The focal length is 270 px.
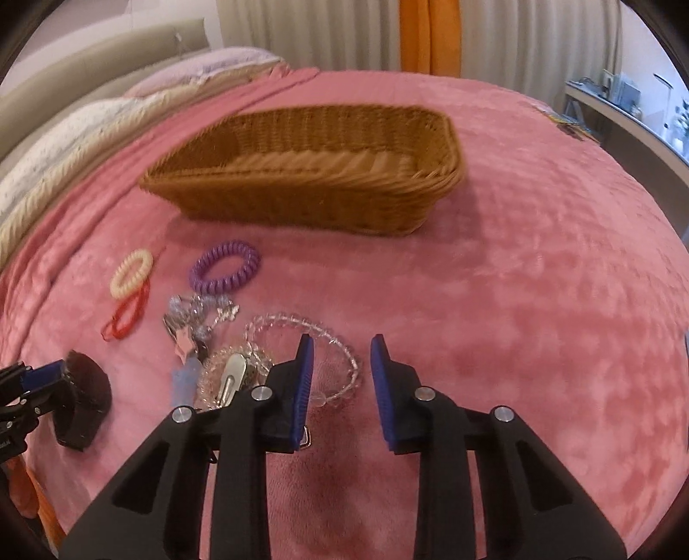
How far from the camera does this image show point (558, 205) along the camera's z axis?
21.2 centimetres

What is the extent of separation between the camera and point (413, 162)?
0.25m

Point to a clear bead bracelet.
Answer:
(345, 366)

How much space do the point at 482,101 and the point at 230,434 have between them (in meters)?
0.87

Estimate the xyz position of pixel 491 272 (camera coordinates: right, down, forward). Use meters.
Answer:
(0.102, -0.005, 0.163)

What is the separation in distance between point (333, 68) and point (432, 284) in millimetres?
2021

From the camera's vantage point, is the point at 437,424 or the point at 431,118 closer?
the point at 437,424

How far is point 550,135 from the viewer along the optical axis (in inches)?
15.62

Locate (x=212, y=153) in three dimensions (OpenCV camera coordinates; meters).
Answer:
(-0.163, -0.157, 0.274)

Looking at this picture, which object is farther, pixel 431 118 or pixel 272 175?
pixel 431 118

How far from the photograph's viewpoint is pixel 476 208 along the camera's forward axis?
8.26 inches

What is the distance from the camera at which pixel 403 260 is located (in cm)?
17.5

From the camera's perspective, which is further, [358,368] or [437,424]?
[358,368]

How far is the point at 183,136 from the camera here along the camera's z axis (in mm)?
444

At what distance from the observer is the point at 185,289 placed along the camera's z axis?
17.4 centimetres

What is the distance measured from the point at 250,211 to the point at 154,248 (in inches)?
4.52

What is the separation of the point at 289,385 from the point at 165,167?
0.874 feet

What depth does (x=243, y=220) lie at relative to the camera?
0.22 metres
